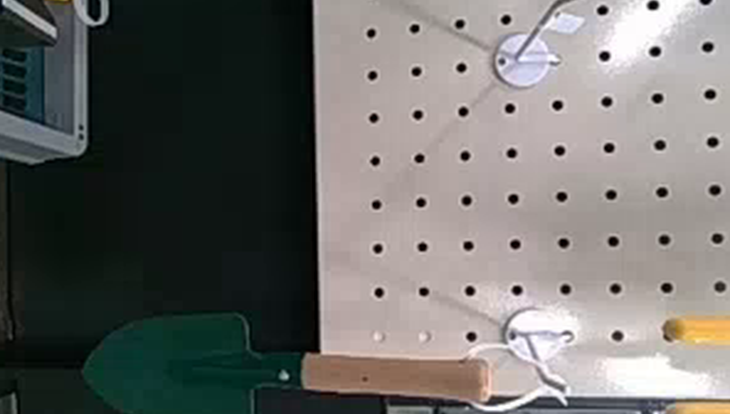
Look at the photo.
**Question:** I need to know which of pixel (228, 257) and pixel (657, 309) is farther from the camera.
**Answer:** Pixel (228, 257)

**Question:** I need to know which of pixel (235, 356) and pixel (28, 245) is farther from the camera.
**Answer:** Pixel (28, 245)

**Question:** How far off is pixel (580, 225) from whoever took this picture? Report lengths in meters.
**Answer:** 0.345 m

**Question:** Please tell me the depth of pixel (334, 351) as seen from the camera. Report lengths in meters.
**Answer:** 0.350 m

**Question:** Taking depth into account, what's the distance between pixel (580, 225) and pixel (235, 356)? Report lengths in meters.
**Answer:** 0.224 m

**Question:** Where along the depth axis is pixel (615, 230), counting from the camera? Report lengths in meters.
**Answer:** 0.342 m

